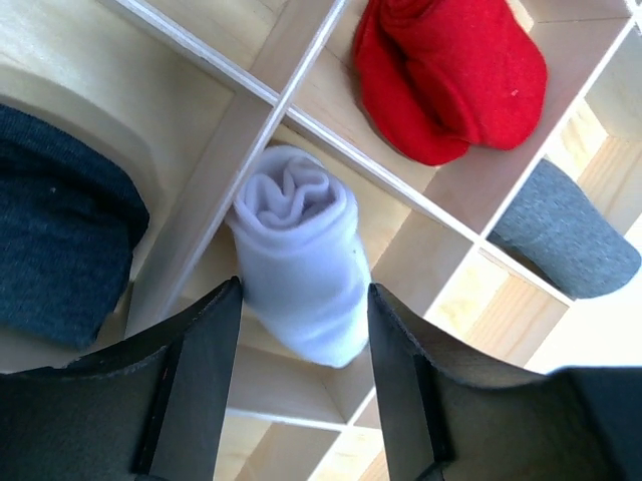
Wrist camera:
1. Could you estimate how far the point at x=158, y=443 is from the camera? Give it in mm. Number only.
75
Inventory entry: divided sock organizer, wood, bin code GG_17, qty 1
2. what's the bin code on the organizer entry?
GG_17
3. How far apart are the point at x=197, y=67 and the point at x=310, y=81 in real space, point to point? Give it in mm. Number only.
44
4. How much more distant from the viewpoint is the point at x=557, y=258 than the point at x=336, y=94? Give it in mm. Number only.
42
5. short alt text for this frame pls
Gripper over rolled fabric items in a divided wooden organizer
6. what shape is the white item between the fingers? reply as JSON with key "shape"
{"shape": "cylindrical roll"}
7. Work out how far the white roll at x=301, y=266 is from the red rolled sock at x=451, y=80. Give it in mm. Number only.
86
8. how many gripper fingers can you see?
Two
